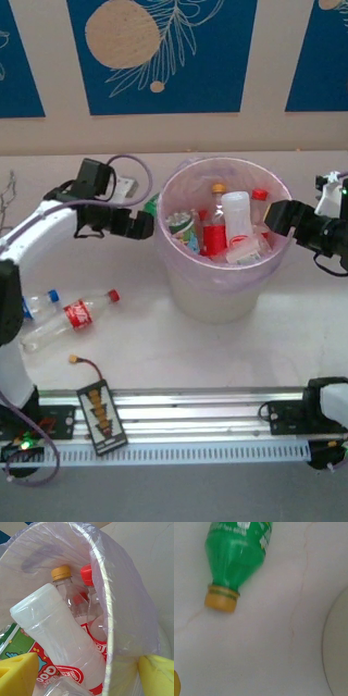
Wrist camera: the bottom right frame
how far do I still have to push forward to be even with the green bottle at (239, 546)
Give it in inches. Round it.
4
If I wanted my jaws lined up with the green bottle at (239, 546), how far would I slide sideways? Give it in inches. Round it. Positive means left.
1
